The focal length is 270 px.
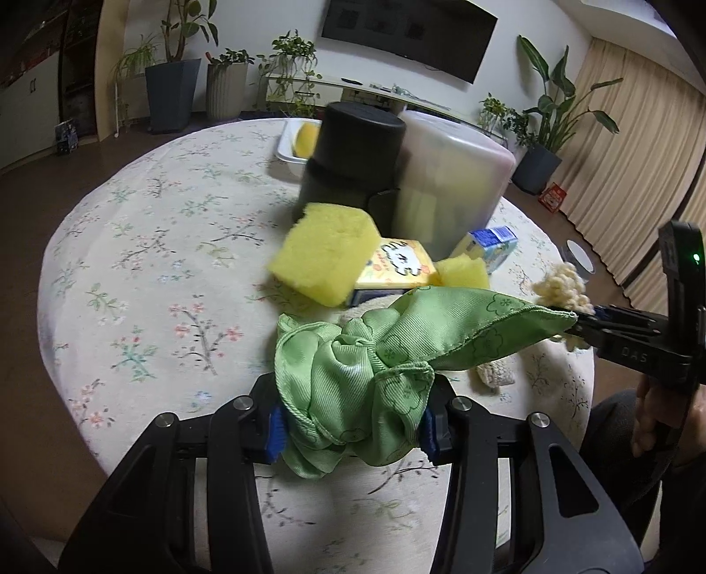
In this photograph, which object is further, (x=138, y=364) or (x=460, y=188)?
(x=460, y=188)

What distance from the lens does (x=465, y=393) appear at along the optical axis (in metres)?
0.167

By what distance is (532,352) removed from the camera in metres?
0.208

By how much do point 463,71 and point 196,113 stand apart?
2224 millimetres

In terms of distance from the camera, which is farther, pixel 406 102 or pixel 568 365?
pixel 406 102

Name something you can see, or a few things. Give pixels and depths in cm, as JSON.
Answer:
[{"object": "round table", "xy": [132, 273], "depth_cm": 16.1}, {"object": "black container", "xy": [353, 163], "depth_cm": 18.7}]

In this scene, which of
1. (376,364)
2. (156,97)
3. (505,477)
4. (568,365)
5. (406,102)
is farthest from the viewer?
(406,102)

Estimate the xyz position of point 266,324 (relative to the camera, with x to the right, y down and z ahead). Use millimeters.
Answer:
(-55, 27, 169)

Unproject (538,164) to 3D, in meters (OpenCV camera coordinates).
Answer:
(1.775, -1.108, 1.952)

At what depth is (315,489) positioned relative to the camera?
0.355 ft

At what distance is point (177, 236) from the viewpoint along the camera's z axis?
0.650 ft

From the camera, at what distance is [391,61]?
62.52 inches

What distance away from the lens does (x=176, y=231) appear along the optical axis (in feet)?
0.660

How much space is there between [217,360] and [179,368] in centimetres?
2.5

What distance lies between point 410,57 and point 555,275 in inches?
87.91

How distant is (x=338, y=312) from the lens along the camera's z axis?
18.9 cm

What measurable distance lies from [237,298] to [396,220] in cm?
15.1

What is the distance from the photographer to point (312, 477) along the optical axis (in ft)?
0.311
